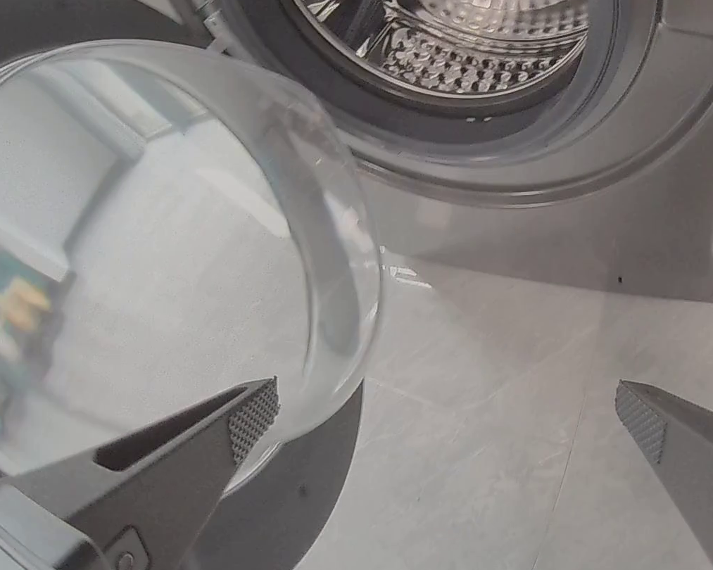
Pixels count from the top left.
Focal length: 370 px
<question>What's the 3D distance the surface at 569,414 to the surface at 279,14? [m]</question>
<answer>0.592</answer>
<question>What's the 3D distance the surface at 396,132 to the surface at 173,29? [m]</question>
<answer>0.258</answer>
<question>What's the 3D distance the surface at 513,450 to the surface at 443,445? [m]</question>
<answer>0.108</answer>
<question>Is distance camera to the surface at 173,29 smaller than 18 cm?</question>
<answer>No</answer>
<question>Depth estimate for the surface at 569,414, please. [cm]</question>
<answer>44.3</answer>
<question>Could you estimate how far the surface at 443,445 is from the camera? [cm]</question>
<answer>54.1</answer>
